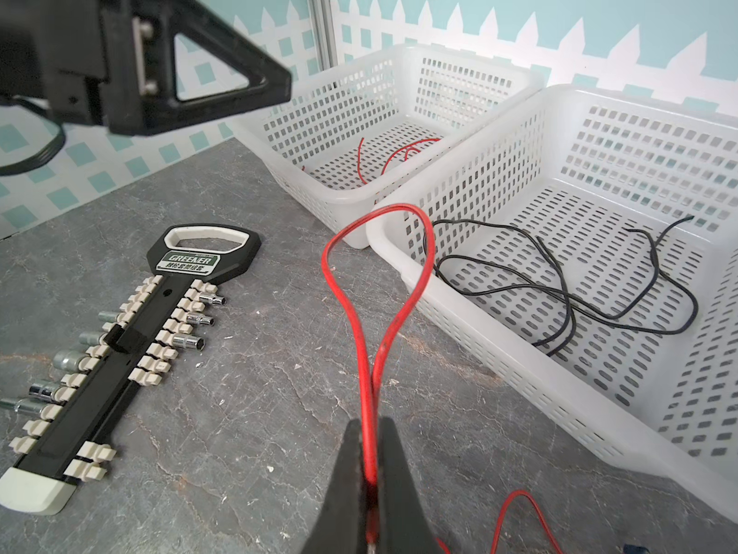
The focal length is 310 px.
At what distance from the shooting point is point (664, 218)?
1.126 feet

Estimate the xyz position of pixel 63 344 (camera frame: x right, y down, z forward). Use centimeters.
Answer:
(-31.4, 6.4, 32.4)

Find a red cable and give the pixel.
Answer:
(328, 267)

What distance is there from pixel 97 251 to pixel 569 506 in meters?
0.56

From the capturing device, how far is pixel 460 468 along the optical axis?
22.9 cm

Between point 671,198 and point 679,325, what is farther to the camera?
point 671,198

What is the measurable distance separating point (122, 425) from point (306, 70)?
709 mm

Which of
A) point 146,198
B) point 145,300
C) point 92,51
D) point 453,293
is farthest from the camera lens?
point 146,198

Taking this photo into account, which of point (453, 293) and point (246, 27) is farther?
point (246, 27)

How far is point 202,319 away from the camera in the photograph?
31.7 centimetres

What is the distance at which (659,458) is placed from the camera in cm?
13.5

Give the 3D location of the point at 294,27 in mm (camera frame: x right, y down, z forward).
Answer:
(-158, -490, 634)

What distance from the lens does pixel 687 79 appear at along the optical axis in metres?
0.33

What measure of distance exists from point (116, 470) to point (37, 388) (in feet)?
0.37

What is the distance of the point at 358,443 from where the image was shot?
0.09 m

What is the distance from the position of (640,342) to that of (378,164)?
36.7cm

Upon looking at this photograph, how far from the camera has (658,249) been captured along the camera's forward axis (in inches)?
12.91

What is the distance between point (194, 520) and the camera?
0.22 metres
